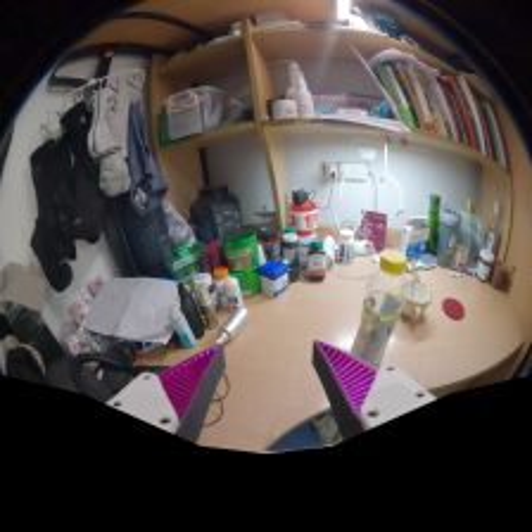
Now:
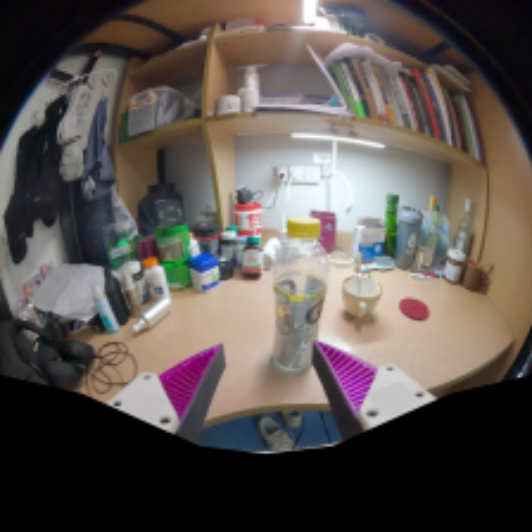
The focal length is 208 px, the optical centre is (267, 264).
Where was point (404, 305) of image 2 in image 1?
[446, 305]
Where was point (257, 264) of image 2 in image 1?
[322, 268]
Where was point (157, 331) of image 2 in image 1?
[237, 341]
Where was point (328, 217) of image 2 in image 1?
[380, 217]
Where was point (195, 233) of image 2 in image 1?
[259, 239]
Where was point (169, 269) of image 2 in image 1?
[240, 278]
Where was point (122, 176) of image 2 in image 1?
[169, 182]
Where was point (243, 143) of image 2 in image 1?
[289, 140]
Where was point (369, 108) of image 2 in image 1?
[417, 115]
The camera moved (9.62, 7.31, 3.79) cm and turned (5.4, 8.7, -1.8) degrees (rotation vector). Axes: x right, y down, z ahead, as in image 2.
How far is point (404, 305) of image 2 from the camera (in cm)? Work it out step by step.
In image 1: (446, 305)
Lens distortion: too large to triangulate
Depth by eye ≈ 44.0 cm
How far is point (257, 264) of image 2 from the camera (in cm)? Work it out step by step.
In image 1: (322, 268)
Lens distortion: small
Without the rotation = (322, 268) rotated by (-5.4, -8.7, 1.8) degrees = (289, 289)
Shift in x = 289 - 257 = 32 px
Pixels from centre = 289 - 267 = 22 px
Depth = (focal length × move right - pixels from centre × move ahead) / shift = (208 × 9.62 - 22 × 3.79) / 32 = (2000.96 - 83.38) / 32 = 1917.58 / 32 = 59.9 cm
